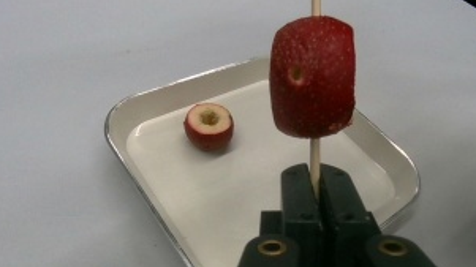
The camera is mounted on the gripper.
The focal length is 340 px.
the red hawthorn-like fruit at pixel (312,59) how wide
=> 2 cm, roughly.
Out of the tray and the red hawthorn-like fruit at pixel (312,59), which is closer in?
=> That's the red hawthorn-like fruit.
